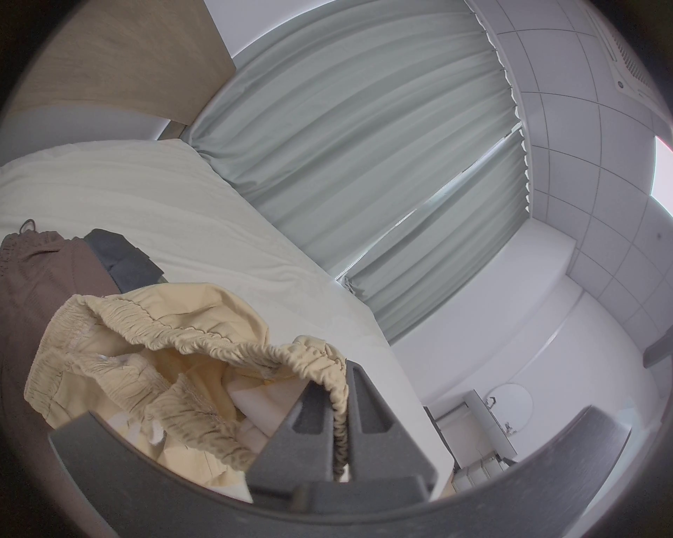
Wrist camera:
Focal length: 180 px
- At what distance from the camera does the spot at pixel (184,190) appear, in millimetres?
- ~479mm
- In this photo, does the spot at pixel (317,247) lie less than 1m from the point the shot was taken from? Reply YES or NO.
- NO
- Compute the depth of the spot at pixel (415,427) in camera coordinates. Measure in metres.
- ~0.644m
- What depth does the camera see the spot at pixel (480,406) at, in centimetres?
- ~137.0cm
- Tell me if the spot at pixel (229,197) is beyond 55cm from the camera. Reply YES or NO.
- YES
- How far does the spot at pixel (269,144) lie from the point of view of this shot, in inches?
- ~33.4in
